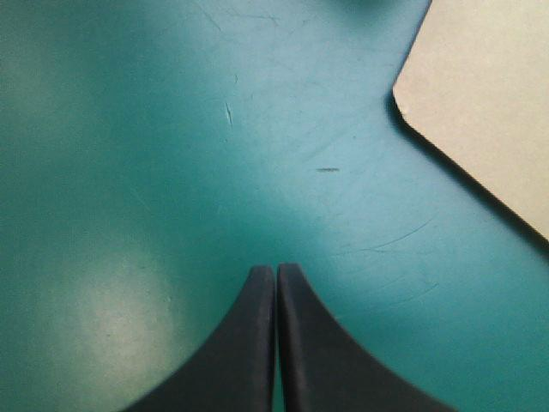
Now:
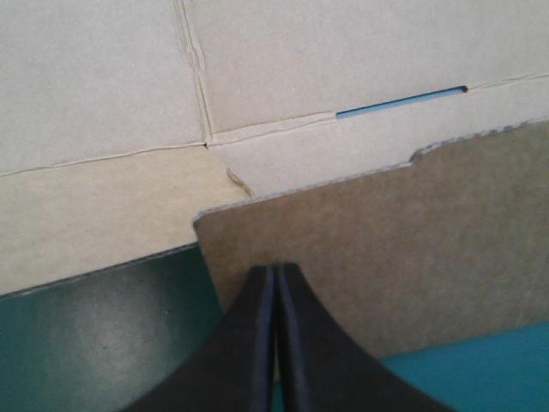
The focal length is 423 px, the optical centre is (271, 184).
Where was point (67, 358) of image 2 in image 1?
[71, 346]
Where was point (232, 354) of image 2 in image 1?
on the gripper
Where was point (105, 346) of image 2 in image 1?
[108, 333]
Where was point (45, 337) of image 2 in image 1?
[49, 326]
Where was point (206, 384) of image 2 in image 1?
on the gripper
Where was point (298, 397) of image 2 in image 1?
on the gripper
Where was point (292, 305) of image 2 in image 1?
on the gripper
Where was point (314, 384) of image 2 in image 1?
on the gripper
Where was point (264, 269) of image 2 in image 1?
on the gripper
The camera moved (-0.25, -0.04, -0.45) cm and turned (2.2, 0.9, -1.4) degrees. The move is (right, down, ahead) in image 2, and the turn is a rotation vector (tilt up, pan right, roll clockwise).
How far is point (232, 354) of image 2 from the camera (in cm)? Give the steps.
In image 1: it moves with the camera, so can't triangulate
Depth ≈ 7.4 cm
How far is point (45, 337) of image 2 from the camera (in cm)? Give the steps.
In image 1: (49, 326)
Lens distortion: small
With the camera's turn undone = (49, 326) rotated by (-2.2, -0.9, 1.4) degrees = (34, 340)
Parallax in x = 34 - 45 = -11 px
Pixels from centre = 34 - 271 = -237 px
Depth = (focal length * move right - pixels from centre * move ahead) / parallax = (423 * (-0.25) - (-237) * (-0.45)) / (-11) = (-105.75 - 106.65) / (-11) = -212.4 / (-11) = 19.3 cm
